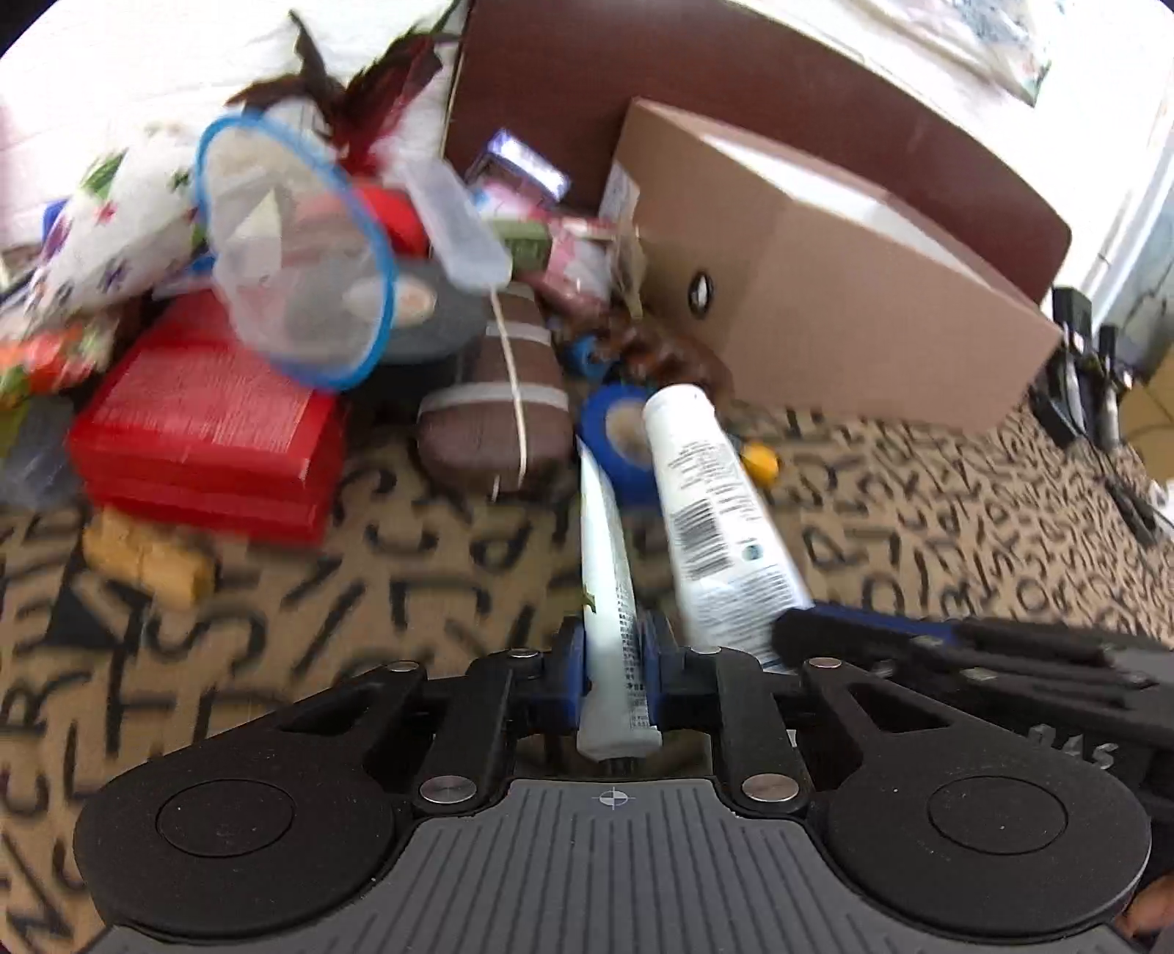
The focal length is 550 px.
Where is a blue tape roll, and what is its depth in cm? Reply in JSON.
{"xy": [580, 359], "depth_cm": 25.6}
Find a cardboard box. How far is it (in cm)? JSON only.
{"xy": [833, 299], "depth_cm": 25.0}
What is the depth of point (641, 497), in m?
0.222
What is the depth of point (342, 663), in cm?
14.5
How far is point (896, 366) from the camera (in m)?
0.297
